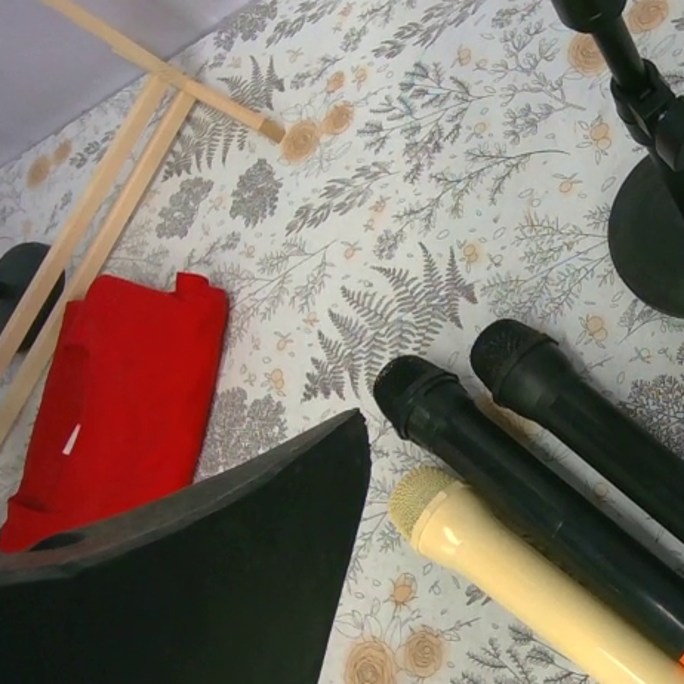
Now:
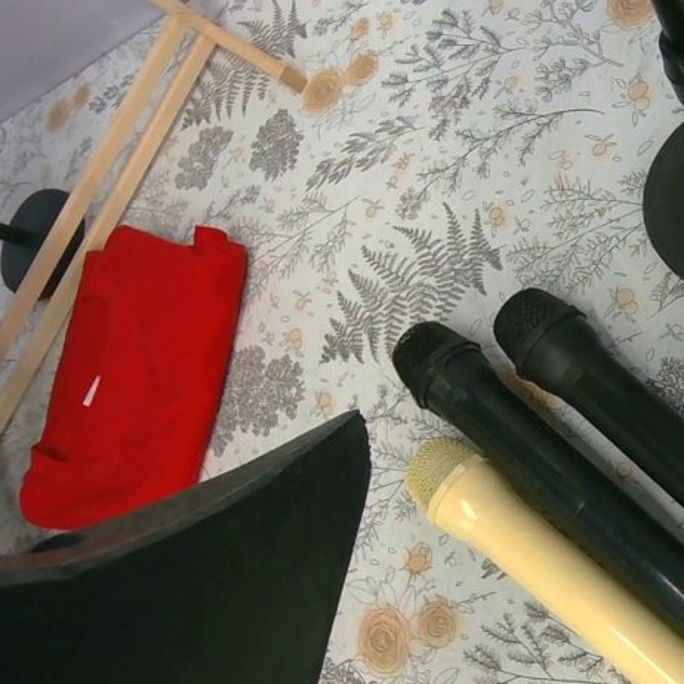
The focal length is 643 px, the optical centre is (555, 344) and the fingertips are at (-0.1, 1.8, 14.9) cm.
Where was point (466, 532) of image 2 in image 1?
[449, 557]
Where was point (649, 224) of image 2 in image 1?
[614, 255]
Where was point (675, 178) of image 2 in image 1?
[636, 211]
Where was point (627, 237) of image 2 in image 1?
[594, 268]
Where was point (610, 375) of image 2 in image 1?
[583, 398]
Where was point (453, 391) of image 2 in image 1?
[433, 420]
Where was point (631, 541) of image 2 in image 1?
[610, 558]
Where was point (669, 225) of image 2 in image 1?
[633, 255]
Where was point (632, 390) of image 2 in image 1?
[606, 412]
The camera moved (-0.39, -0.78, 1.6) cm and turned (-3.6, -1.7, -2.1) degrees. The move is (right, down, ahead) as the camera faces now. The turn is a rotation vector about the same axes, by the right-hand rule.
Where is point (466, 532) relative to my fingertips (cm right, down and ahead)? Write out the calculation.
Match in image 1: (449, 557)
Lens distortion: small
Without the rotation = (449, 557) rotated by (3.6, 1.7, 2.1) degrees = (463, 509)
Disparity in y = 509 - 532 = -23 px
Pixels from centre = 509 - 344 = 165 px
Depth = (focal length * move down - pixels from centre * move ahead) / disparity = (643 * (-0.78) - 165 * 1.6) / (-23) = (-501.54 - 264) / (-23) = -765.54 / (-23) = 33.3 cm
Right of the camera = (x - centre x) * depth / focal length = (466 - 555) * 33.3 / 643 = -4.6 cm
Down from the camera = (y - centre y) * depth / focal length = (532 - 344) * 33.3 / 643 = 9.7 cm
Offset = (right, down, depth) - fingertips = (-4.6, 9.7, 33.3) - (-0.1, 1.8, 14.9) = (-4.5, 7.9, 18.4) cm
Would the fingertips close on that exact spot? no
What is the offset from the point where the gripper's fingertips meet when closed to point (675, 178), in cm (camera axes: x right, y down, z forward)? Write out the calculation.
Match in image 1: (636, 211)
Lens distortion: small, but there's too little parallax to triangulate reliably
Depth by eye ≈ 35.3 cm
Right of the camera = (x - centre x) * depth / focal length = (675 - 555) * 35.3 / 643 = 6.6 cm
Down from the camera = (y - centre y) * depth / focal length = (178 - 344) * 35.3 / 643 = -9.1 cm
Offset = (right, down, depth) - fingertips = (6.6, -9.1, 35.3) - (-0.1, 1.8, 14.9) = (6.7, -10.9, 20.4) cm
Would the fingertips close on that exact spot? no
